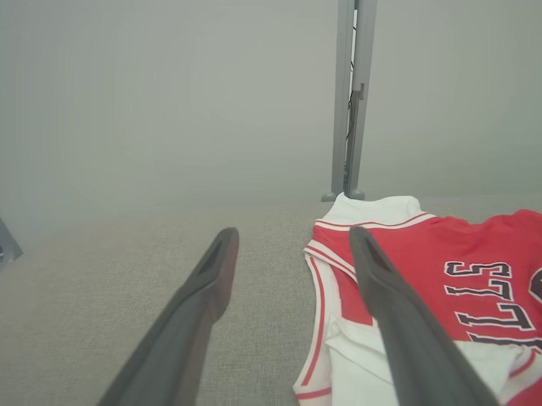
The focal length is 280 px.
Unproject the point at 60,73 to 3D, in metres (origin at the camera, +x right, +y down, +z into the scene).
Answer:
(-0.460, -0.286, 0.642)

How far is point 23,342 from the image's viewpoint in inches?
10.05

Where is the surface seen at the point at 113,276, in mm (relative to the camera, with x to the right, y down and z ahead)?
(-177, 83, 323)

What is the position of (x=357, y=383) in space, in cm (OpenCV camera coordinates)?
(5.9, 12.3, 17.5)

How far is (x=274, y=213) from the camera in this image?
41.8 centimetres

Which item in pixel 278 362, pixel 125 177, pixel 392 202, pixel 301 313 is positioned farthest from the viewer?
pixel 125 177

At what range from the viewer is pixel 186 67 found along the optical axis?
2.020 feet

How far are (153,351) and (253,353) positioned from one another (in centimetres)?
17.6

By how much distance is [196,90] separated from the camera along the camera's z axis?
0.637m

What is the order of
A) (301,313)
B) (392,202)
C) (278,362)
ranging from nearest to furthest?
(278,362), (301,313), (392,202)

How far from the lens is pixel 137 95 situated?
65.3 cm

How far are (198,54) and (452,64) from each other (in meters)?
0.546

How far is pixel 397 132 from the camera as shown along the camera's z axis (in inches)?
25.68

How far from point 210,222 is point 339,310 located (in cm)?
23.5

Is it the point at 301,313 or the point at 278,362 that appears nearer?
the point at 278,362

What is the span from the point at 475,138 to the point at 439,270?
549 millimetres

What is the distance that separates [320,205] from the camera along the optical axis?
1.441 feet

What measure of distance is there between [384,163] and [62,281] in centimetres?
67.2

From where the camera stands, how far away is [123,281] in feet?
1.019

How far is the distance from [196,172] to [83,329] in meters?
0.514

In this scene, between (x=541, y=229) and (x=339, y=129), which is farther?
(x=339, y=129)

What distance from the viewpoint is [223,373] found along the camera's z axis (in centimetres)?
20.5

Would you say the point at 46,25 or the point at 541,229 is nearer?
the point at 541,229
